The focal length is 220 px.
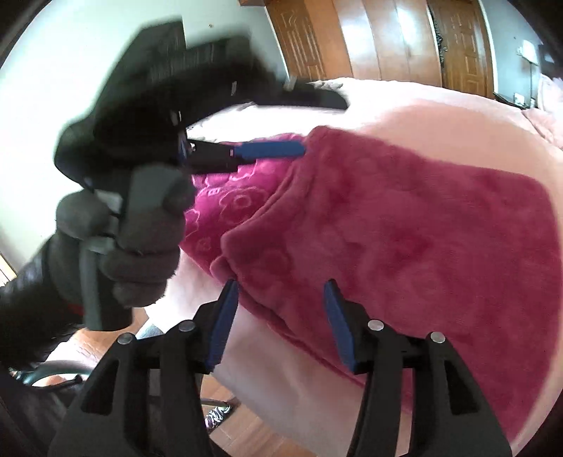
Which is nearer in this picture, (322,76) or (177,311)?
(177,311)

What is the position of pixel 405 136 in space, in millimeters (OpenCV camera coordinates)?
(232, -171, 320)

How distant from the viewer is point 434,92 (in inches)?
29.83

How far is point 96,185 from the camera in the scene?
9.4 cm

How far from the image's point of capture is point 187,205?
13.0 cm

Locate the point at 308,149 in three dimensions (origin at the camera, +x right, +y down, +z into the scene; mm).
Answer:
(28, -77, 196)

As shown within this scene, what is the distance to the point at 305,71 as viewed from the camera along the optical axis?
3.052 m

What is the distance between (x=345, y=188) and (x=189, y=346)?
0.149 metres

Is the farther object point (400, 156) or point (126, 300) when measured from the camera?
point (400, 156)

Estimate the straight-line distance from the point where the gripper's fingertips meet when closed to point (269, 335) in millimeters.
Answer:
87

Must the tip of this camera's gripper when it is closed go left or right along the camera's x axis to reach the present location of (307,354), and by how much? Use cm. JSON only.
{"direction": "right", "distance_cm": 2.3}

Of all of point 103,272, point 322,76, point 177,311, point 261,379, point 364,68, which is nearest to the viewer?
point 103,272

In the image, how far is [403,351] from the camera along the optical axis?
0.061 metres

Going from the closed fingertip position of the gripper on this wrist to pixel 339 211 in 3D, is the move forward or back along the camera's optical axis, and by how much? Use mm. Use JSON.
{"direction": "forward", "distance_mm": 34}

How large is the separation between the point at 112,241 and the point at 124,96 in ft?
0.274

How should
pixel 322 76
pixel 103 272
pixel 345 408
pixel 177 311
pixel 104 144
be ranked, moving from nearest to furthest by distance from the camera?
1. pixel 104 144
2. pixel 103 272
3. pixel 345 408
4. pixel 177 311
5. pixel 322 76

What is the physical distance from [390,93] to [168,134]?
3.536ft

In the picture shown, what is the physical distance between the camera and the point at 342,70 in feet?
7.241

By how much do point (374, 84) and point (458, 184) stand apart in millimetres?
1348

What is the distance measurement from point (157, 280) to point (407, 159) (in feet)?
0.645

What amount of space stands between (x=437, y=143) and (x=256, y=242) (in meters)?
0.348

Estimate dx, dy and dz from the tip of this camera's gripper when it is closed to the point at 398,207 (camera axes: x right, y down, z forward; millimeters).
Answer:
(83, -53, 6)

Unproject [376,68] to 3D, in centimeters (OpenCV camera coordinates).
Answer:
(120.5, -200.4, 191.6)

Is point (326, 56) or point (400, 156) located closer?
point (400, 156)

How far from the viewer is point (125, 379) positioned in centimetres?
4.3

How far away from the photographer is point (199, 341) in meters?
0.069

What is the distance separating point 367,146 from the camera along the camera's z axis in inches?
6.20
